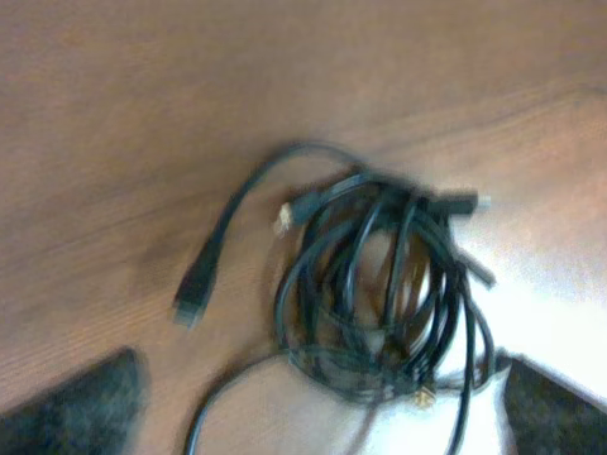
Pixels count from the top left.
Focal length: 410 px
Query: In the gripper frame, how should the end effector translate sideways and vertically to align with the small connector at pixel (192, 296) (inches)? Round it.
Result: 3 inches to the left; 2 inches down
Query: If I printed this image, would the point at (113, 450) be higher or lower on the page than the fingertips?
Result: Lower
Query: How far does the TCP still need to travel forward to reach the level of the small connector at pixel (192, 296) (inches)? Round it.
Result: Around 4 inches
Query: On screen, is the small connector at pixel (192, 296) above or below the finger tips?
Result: Above
